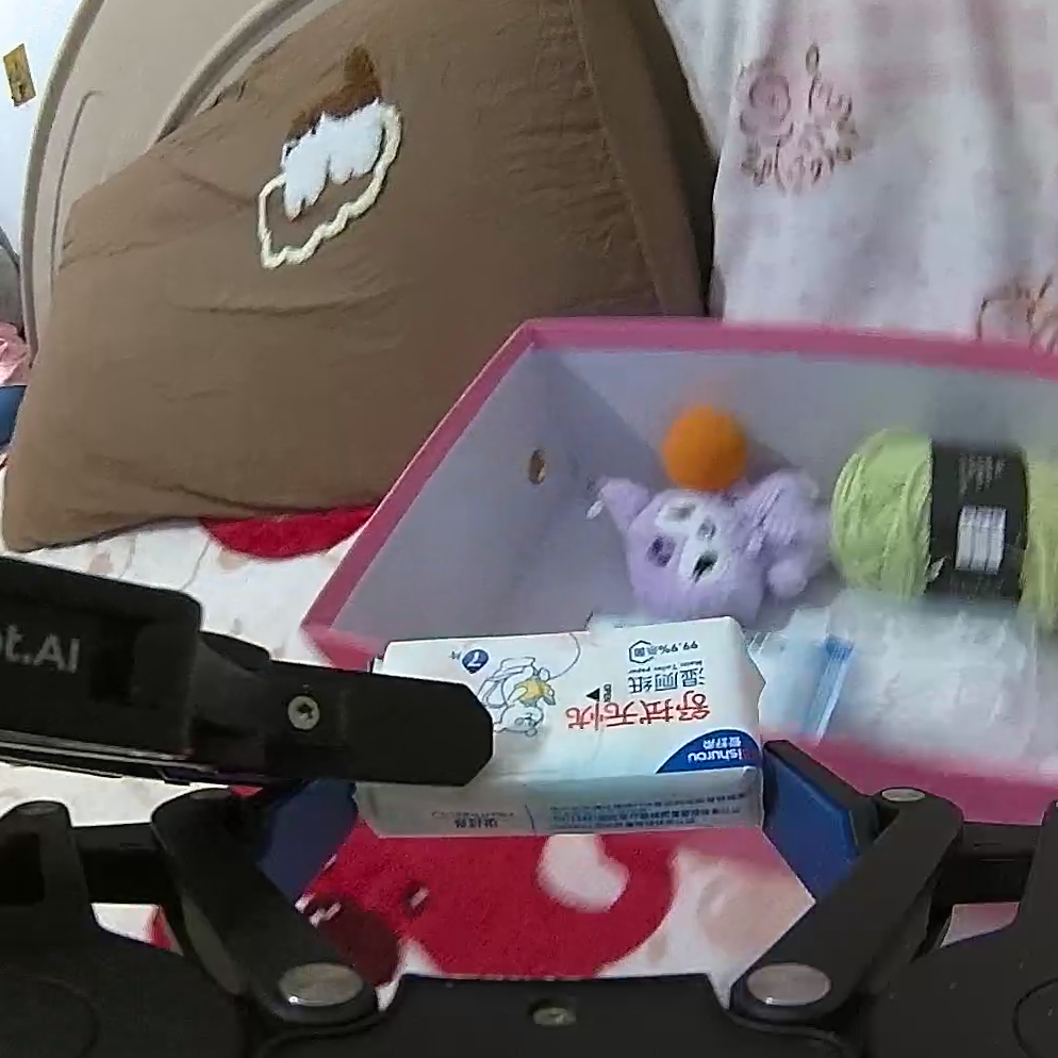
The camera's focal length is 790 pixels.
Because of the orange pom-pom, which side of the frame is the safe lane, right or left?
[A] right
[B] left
[B] left
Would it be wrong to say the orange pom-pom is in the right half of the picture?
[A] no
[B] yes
[A] no
